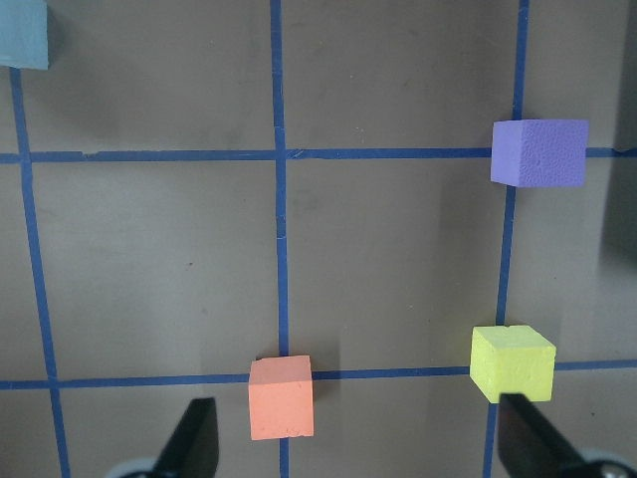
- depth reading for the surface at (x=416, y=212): 18.8 inches
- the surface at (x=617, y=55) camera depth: 17.9 inches
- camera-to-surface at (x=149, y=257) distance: 18.5 inches
